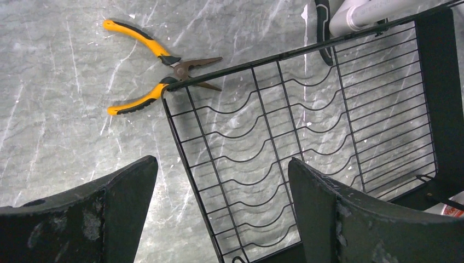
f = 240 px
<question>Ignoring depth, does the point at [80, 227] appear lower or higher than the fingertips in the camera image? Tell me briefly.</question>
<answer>The point at [80, 227] is lower in the camera image.</answer>
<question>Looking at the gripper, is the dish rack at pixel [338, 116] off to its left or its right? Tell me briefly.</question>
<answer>Relative to the end effector, the dish rack at pixel [338, 116] falls on the right.</answer>
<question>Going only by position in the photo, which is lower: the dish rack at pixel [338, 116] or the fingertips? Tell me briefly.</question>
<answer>In the photo, the fingertips appear lower than the dish rack at pixel [338, 116].</answer>
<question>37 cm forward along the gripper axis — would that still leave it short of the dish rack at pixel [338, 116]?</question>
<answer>No.</answer>
